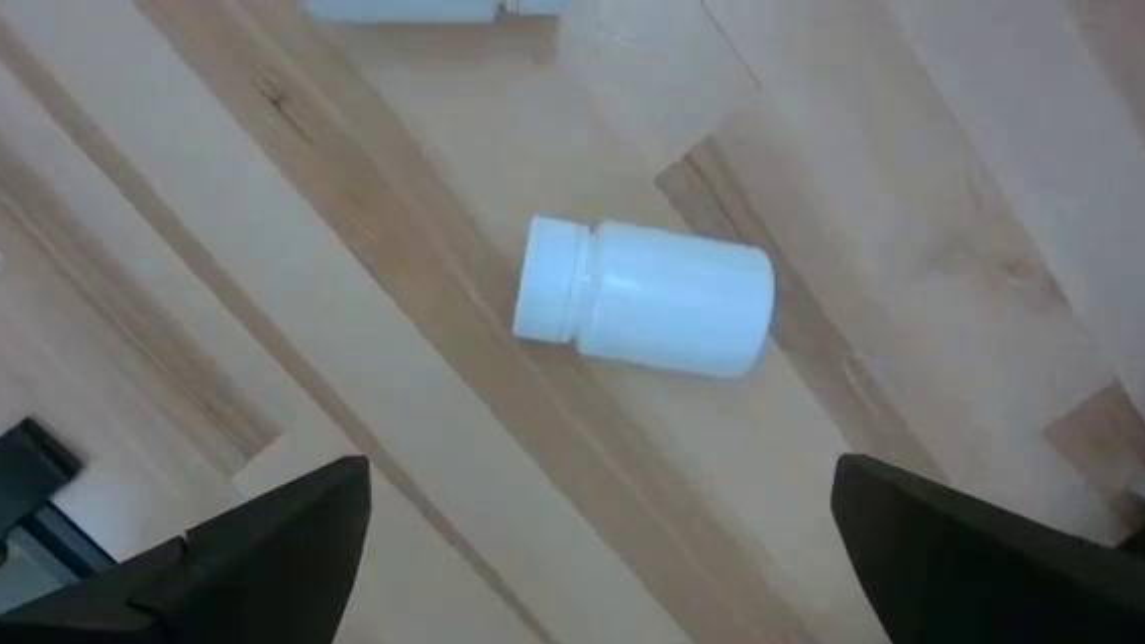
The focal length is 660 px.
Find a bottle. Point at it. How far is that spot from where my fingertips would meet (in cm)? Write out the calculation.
Where the fingertips would meet: pixel (606, 478), depth: about 10.9 cm
Bottle: pixel (635, 291), depth: about 17.9 cm
Forward = object depth - fingertip depth = 17.9 - 10.9 = 7.0 cm
Right of the fingertips: about 1.5 cm
Down from the fingertips: about -3.9 cm
Total distance = sqrt(forward^2 + right^2 + down^2) = sqrt(7.0^2 + 1.5^2 + (-3.9)^2) = 8.2 cm
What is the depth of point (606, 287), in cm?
17.9
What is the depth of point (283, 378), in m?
0.220
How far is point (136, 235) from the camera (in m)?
0.209
